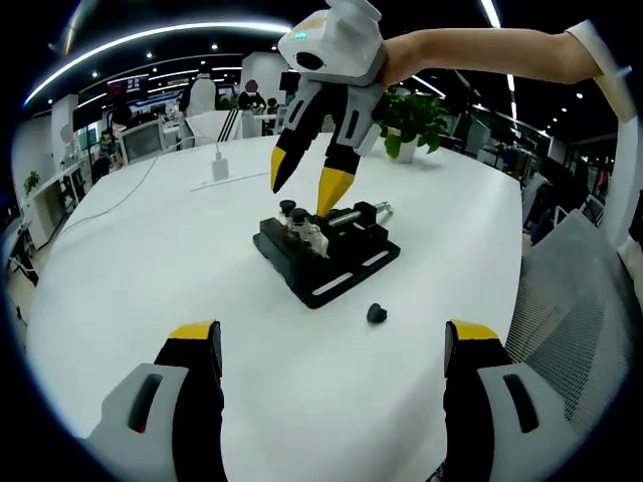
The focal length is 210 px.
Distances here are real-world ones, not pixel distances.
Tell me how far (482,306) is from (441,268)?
0.077m

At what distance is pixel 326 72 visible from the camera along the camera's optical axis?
135mm

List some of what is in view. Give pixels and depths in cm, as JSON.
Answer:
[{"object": "vise", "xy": [332, 272], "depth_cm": 22.2}, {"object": "rubber stopper", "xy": [377, 314], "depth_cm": 17.2}, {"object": "vials", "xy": [298, 224], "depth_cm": 21.3}]

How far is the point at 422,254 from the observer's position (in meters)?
0.273

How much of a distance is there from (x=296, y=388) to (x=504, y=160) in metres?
5.121

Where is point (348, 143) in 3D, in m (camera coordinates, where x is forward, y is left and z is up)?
(0.164, -0.016, 0.076)

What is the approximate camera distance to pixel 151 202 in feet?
1.104

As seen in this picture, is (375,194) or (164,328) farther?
(375,194)

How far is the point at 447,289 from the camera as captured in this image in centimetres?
21.8

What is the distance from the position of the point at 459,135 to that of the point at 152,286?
7.167 feet

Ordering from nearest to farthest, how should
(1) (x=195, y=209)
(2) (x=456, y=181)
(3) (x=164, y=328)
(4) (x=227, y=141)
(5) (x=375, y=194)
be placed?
(3) (x=164, y=328), (1) (x=195, y=209), (5) (x=375, y=194), (2) (x=456, y=181), (4) (x=227, y=141)

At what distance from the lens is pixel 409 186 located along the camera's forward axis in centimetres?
51.0

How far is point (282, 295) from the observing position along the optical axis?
19.7cm

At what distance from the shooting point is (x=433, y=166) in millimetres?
793

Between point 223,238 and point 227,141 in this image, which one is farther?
point 227,141

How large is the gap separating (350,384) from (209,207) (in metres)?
0.342

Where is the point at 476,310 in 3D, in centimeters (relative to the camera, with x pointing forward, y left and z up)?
(19.0, -17.0, -8.7)

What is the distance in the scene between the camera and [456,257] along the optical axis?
272 millimetres
